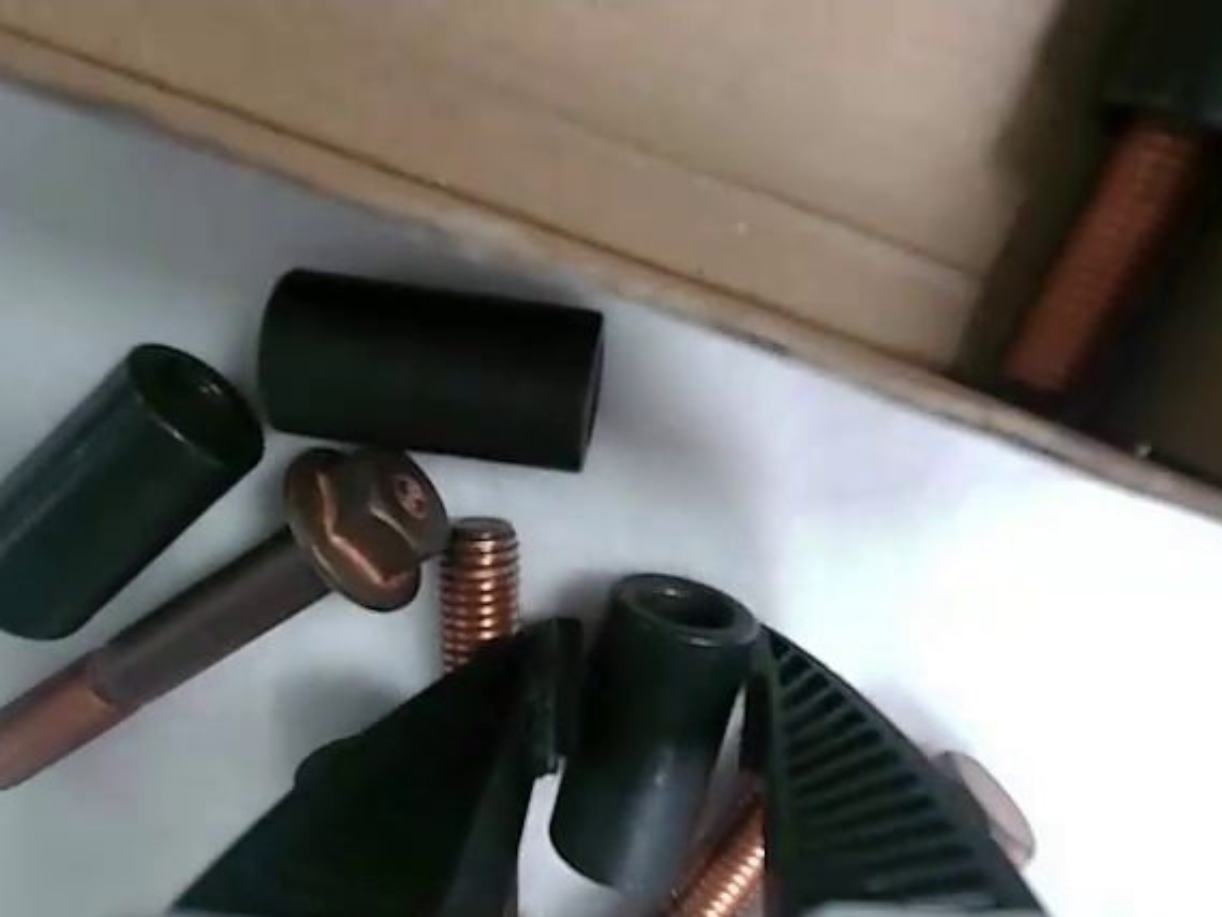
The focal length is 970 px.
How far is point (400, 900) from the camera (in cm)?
8.6
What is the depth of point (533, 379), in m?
0.100
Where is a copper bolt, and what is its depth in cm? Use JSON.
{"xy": [256, 604], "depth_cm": 11.6}
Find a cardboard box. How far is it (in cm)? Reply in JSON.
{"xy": [578, 110], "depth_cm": 10.5}
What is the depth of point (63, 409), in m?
0.117
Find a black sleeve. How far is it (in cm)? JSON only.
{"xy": [645, 752], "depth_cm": 11.5}
